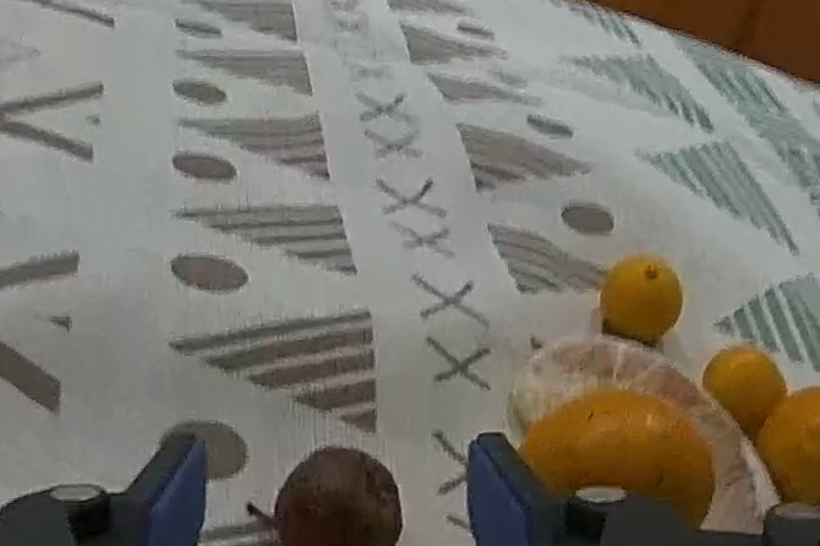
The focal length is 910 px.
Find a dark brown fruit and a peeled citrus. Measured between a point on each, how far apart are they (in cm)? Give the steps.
Dark brown fruit: at (340, 523), depth ≈ 16.5 cm
Peeled citrus: at (627, 440), depth ≈ 17.4 cm
Gap across the image ≈ 5.9 cm
Depth gap = 17.4 − 16.5 = 0.9 cm
Straight-line distance = √(gap across the image² + depth gap²) = √(5.9² + 0.9²) = 6.0 cm
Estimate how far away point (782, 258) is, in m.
0.319
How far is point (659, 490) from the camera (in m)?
0.171
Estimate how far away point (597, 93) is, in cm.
38.0
